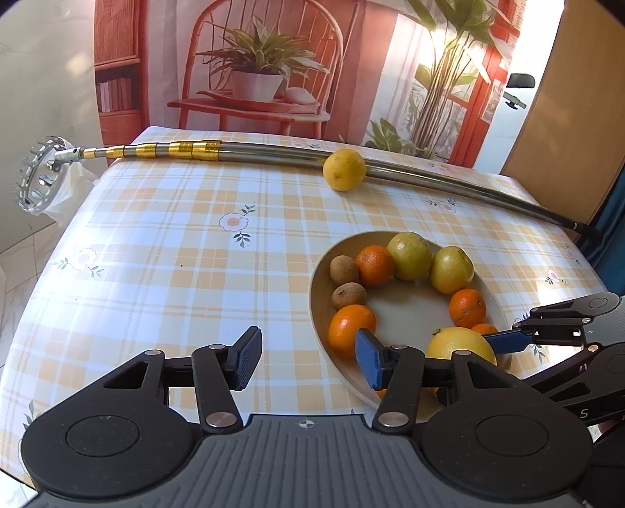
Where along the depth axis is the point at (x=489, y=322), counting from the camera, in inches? 9.6in
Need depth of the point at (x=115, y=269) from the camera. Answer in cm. 23.3cm
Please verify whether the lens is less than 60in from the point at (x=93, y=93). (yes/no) yes
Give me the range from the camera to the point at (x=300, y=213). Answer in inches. 13.2in
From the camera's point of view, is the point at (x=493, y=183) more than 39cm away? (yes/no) yes
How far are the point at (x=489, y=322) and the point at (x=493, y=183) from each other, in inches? 18.6in
